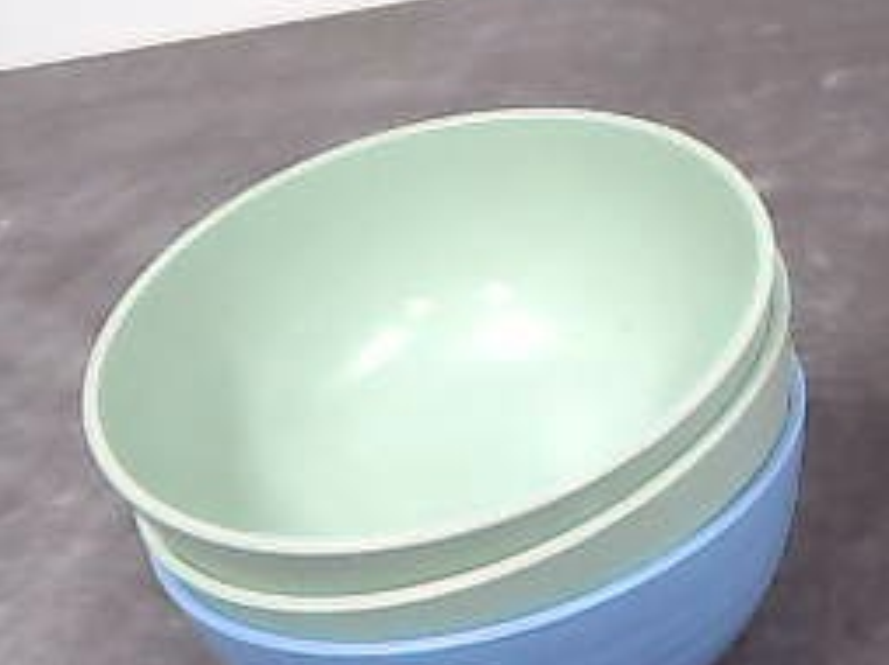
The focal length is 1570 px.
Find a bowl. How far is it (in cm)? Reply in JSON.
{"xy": [428, 348], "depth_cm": 38.7}
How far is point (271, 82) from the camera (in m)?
0.74
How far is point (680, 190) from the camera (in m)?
0.32
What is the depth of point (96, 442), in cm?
28.8
